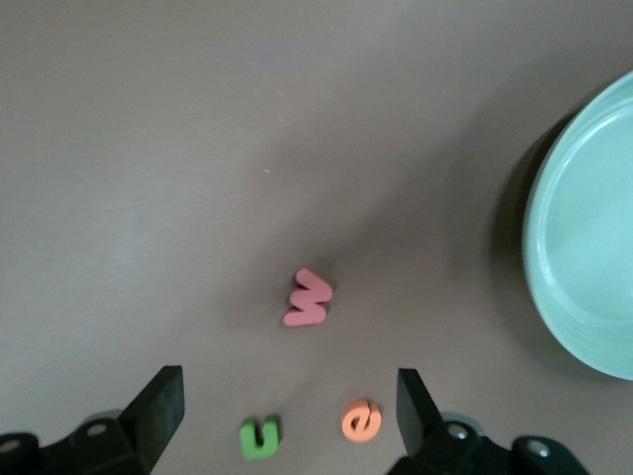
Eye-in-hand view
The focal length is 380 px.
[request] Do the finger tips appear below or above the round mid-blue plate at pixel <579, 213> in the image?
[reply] below
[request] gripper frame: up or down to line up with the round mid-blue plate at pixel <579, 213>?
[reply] up
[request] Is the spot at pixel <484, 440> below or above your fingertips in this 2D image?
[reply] below
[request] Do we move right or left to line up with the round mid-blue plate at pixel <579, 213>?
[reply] right
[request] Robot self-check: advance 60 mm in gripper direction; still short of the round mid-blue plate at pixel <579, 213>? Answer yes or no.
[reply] yes
